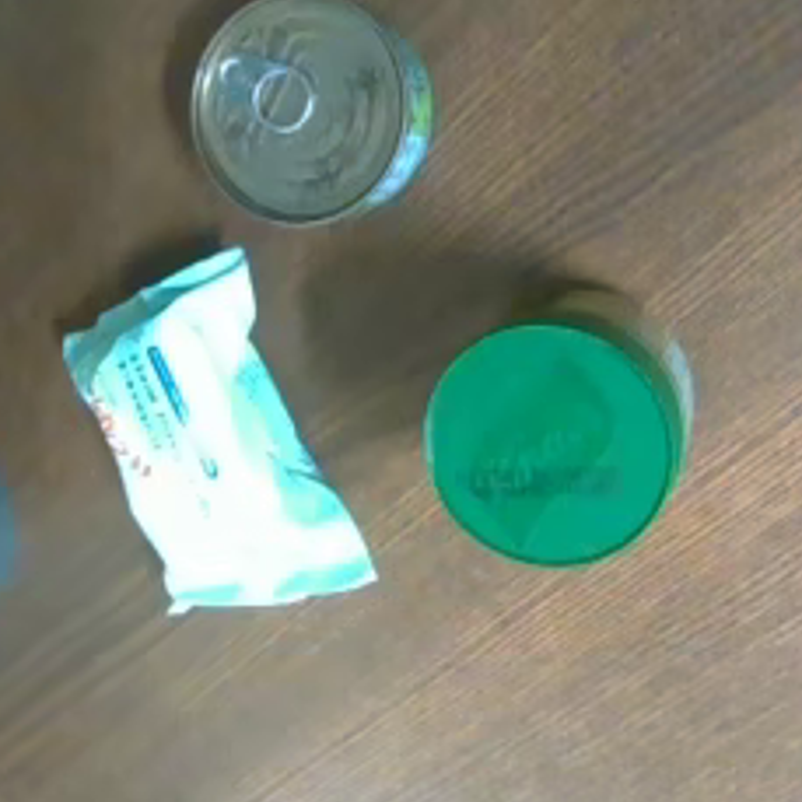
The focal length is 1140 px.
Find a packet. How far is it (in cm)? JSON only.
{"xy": [236, 506], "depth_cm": 38.3}
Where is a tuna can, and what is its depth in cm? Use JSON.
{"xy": [313, 96], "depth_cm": 36.7}
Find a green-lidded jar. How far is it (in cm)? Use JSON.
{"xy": [562, 397], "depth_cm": 29.5}
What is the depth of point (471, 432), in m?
0.305
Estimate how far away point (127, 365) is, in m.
0.387
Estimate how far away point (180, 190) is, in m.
0.424
